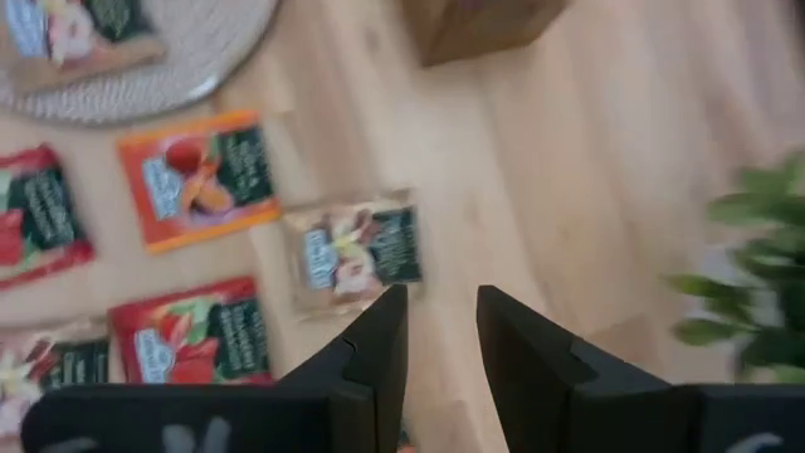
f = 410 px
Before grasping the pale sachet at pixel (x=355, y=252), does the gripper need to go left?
Yes
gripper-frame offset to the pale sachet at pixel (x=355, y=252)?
Left by 0.039 m, then down by 0.042 m, then forward by 0.123 m
